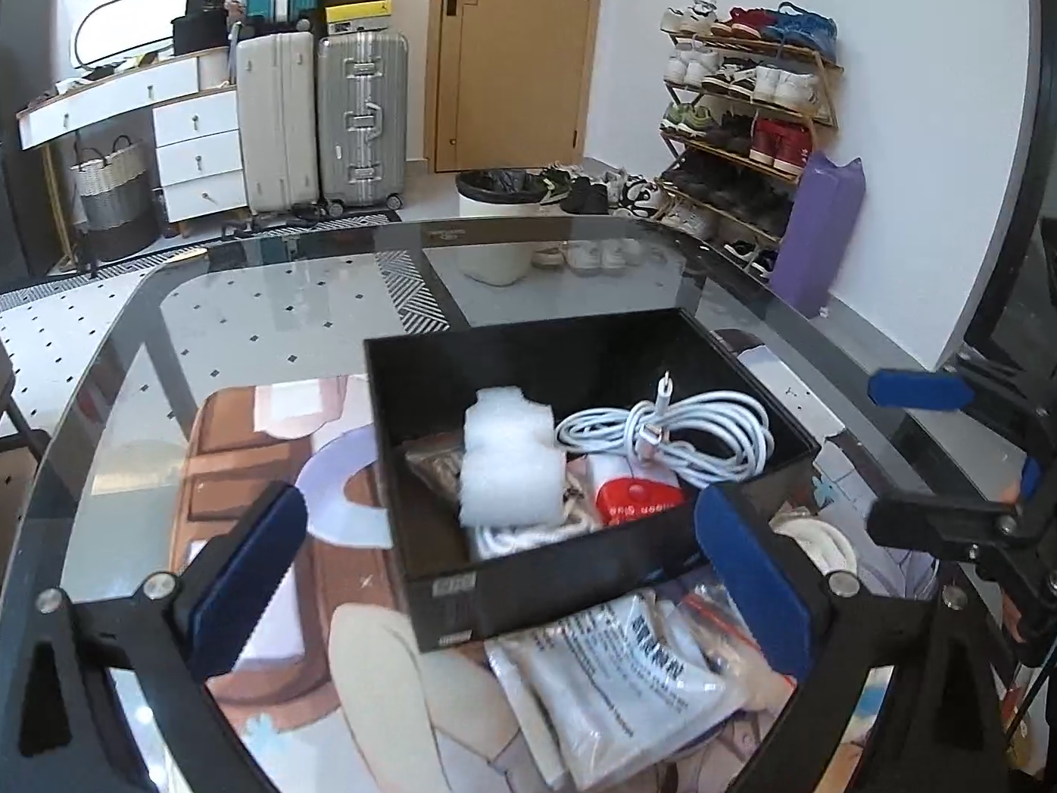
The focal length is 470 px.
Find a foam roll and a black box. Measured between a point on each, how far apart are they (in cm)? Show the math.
Foam roll: pixel (512, 483), depth ≈ 15.6 cm
Black box: pixel (604, 360), depth ≈ 25.6 cm
Offset in the image plane ≈ 6.7 cm
Depth offset = 25.6 − 15.6 = 10.0 cm
Straight-line distance = √(offset in the image plane² + depth offset²) = √(6.7² + 10.0²) = 12.0 cm
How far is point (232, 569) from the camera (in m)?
0.071
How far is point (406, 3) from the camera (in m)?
1.707
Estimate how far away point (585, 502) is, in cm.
17.8
